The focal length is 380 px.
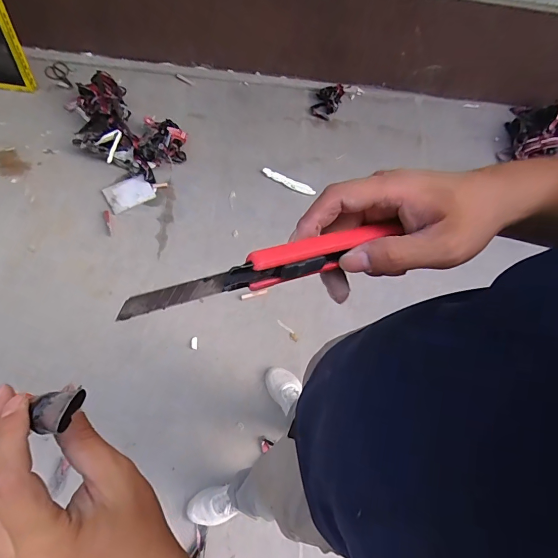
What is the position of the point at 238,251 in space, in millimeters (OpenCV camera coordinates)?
(-161, -108, 1454)

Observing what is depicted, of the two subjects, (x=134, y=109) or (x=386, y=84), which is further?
(x=386, y=84)

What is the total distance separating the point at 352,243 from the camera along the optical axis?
0.846 feet

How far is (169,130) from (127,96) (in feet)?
1.07

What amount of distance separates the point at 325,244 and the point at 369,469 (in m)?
0.20

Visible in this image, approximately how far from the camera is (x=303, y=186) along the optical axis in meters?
1.66

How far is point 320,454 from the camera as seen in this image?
1.526 feet

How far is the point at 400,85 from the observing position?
178.7cm

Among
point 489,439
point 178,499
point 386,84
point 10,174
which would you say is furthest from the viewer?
point 386,84

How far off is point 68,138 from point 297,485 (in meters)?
1.70

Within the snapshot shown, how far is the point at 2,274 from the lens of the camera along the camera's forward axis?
4.415 ft

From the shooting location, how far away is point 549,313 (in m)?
0.24

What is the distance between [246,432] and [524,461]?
4.017ft

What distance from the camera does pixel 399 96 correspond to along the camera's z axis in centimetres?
188.6

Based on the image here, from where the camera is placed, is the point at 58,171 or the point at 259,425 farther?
the point at 58,171

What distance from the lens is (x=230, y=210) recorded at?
1.61m

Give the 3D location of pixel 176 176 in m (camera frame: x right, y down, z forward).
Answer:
(-0.444, -0.444, 1.607)

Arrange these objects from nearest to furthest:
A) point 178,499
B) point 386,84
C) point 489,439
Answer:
point 489,439 → point 178,499 → point 386,84

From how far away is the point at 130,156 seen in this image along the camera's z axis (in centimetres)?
159.0

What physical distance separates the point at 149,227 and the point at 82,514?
1419mm

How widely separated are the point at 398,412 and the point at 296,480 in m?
0.37

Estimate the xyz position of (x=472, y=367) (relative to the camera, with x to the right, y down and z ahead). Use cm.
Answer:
(13.0, 5.9, 26.4)

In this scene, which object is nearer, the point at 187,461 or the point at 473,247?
the point at 473,247
